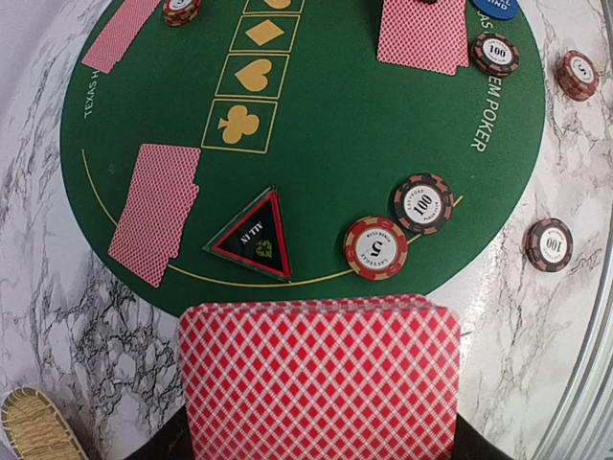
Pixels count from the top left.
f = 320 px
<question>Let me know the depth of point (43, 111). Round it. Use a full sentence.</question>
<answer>The z-distance from the camera to point (43, 111) is 11 in.</answer>
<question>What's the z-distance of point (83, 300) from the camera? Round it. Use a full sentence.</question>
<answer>The estimated depth of point (83, 300) from the camera is 10 in.</answer>
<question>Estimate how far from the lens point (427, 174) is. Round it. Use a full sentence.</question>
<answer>The estimated depth of point (427, 174) from the camera is 8 in.</answer>
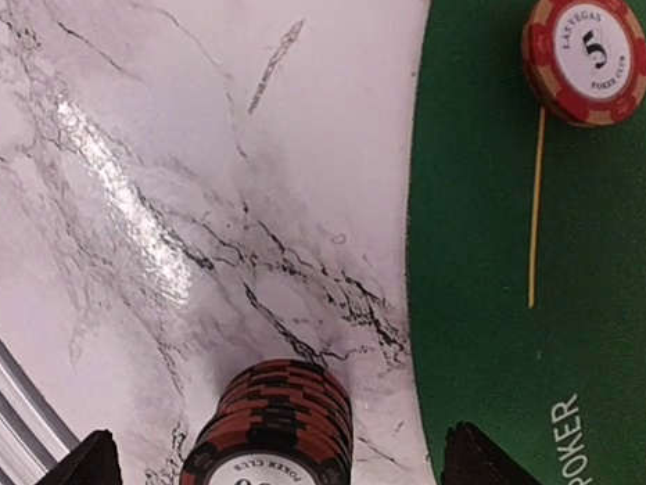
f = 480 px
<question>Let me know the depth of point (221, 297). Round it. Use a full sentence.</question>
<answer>The z-distance from the camera to point (221, 297) is 5 in.</answer>
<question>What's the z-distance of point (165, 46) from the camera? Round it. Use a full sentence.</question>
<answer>The estimated depth of point (165, 46) from the camera is 5 in.</answer>
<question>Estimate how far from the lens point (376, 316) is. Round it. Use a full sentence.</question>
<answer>The estimated depth of point (376, 316) from the camera is 5 in.</answer>
